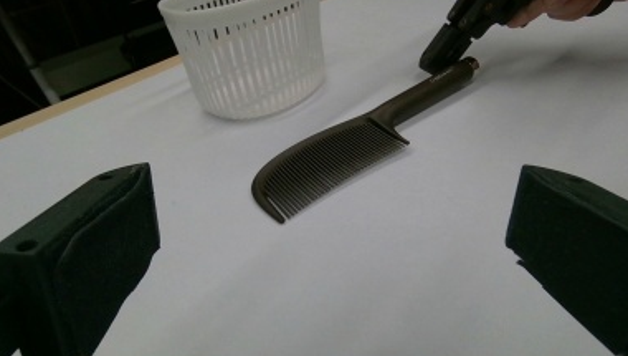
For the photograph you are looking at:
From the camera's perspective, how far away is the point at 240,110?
29.9 centimetres

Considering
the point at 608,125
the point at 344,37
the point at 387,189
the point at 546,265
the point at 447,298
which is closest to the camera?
the point at 546,265

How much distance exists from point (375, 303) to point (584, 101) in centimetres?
24.1

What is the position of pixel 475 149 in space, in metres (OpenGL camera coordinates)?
(0.110, 0.019, -0.246)

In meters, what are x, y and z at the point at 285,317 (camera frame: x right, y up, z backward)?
(-0.013, -0.064, -0.165)

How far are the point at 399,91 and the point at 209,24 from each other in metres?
0.168

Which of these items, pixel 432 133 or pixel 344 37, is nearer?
pixel 432 133

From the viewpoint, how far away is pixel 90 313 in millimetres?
64

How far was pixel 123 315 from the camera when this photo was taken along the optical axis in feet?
0.573

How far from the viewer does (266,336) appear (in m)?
0.159

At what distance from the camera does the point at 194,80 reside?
296 mm

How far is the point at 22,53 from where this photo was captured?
126.2 cm

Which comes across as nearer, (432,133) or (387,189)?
(387,189)

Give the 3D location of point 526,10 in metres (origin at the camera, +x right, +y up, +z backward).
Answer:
(0.159, 0.125, -0.269)

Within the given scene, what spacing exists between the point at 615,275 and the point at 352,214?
0.488ft

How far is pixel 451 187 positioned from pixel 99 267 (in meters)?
0.198

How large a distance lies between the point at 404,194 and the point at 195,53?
0.188 metres

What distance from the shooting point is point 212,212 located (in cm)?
22.5

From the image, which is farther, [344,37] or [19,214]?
[344,37]

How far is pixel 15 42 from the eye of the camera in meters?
1.232

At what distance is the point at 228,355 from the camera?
0.154 metres

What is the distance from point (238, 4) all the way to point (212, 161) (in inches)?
4.43

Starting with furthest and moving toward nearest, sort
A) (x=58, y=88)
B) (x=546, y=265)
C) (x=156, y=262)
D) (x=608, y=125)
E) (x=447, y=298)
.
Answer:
1. (x=58, y=88)
2. (x=608, y=125)
3. (x=156, y=262)
4. (x=447, y=298)
5. (x=546, y=265)
